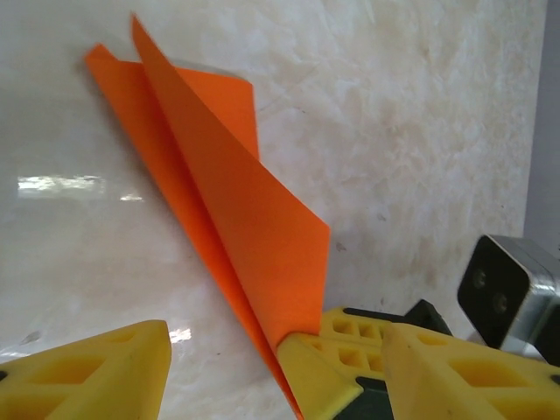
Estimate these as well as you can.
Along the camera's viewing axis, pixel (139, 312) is 6 inches out.
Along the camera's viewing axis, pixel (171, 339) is 6 inches out.
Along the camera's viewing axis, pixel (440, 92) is 13 inches out.
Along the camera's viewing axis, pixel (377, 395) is 5 inches out.
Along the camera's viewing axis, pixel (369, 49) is 10 inches out.
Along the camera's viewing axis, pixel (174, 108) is 5 inches out.
